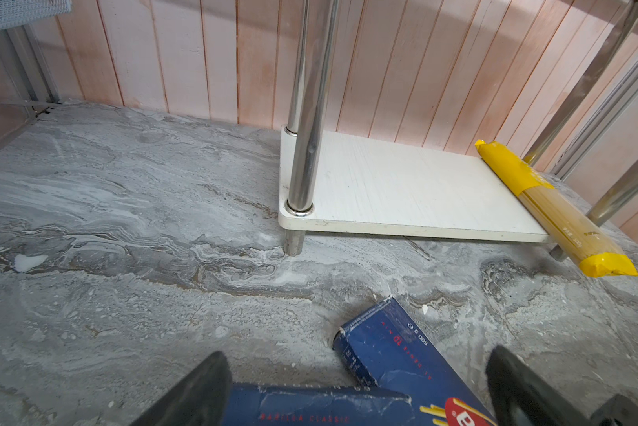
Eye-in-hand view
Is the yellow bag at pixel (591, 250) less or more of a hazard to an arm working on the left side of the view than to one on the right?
less
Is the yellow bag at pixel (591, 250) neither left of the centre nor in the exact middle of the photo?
yes
